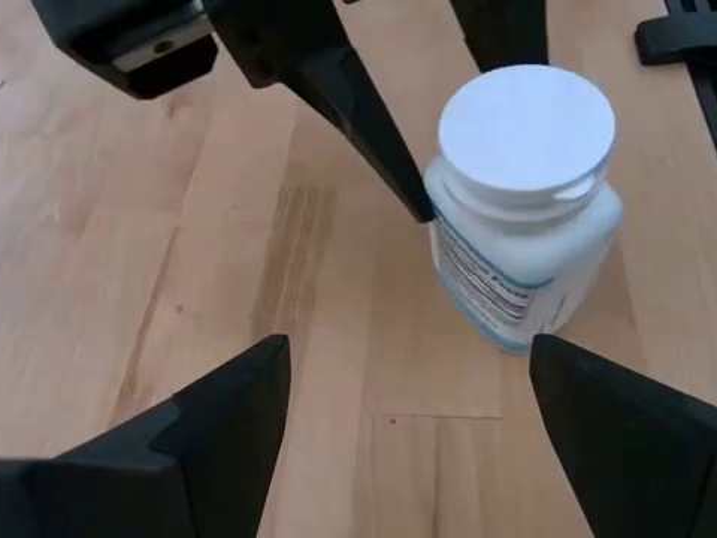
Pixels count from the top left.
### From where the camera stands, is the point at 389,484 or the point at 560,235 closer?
the point at 560,235

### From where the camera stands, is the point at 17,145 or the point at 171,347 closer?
the point at 171,347

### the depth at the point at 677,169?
approx. 19.4 cm

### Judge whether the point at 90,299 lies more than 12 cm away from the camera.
yes

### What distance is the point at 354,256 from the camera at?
approx. 19.7 cm

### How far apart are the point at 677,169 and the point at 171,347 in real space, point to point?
approx. 21.5 cm

